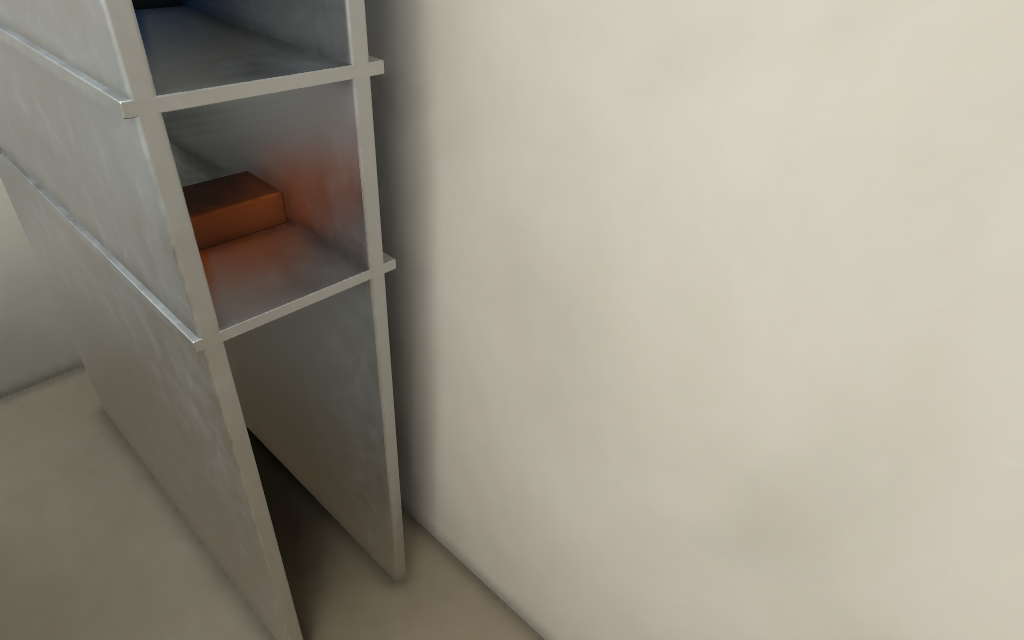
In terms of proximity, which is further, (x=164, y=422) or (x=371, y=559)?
(x=371, y=559)

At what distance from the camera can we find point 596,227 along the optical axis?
666 mm

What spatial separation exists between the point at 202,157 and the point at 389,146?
0.39m

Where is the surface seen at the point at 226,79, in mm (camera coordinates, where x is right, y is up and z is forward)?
(-268, 226, 578)

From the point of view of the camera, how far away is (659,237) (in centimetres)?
61.5

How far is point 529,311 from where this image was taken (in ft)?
2.62

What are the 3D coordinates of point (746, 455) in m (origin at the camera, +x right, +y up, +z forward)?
(0.247, -0.143, 0.648)

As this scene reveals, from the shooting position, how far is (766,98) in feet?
1.62

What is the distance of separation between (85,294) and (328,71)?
71.2 cm

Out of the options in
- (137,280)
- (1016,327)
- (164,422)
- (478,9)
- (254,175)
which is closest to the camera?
(1016,327)

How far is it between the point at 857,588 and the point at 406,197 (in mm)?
720

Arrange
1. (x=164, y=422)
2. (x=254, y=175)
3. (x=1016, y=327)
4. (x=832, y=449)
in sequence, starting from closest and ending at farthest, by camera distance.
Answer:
(x=1016, y=327)
(x=832, y=449)
(x=254, y=175)
(x=164, y=422)

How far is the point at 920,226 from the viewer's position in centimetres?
45.4

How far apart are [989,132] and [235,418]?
764mm

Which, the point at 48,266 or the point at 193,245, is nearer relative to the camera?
the point at 193,245

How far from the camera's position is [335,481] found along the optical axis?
1217 millimetres

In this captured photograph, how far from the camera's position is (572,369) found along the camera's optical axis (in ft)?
2.57

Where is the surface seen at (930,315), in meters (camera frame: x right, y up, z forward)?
(0.322, 0.003, 0.473)

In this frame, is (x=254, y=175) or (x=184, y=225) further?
(x=254, y=175)

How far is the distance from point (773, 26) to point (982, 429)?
1.154ft

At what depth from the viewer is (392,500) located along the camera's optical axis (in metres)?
1.06

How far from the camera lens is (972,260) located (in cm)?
44.0

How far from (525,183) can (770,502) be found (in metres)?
0.44
